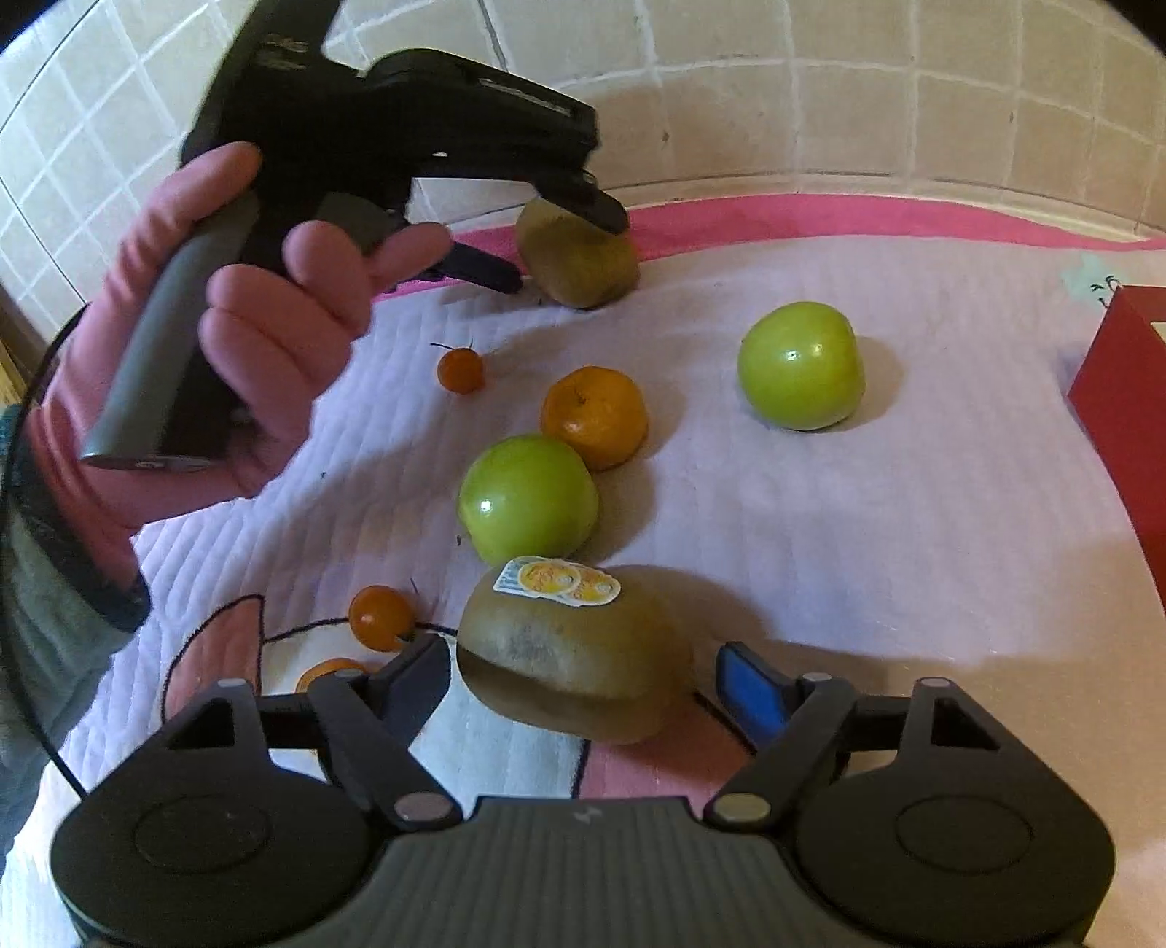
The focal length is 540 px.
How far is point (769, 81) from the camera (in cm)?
20.9
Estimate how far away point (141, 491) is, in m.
0.128
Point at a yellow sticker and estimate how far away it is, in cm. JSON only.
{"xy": [553, 580], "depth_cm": 14.2}
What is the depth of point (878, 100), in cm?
20.3
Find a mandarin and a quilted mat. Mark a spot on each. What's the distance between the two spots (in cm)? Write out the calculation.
Mandarin: at (594, 417), depth ≈ 19.8 cm
Quilted mat: at (839, 511), depth ≈ 18.3 cm
Offset in the image plane ≈ 9.7 cm
Depth offset = 19.8 - 18.3 = 1.5 cm
Distance = √(offset in the image plane² + depth offset²) = √(9.7² + 1.5²) = 9.8 cm
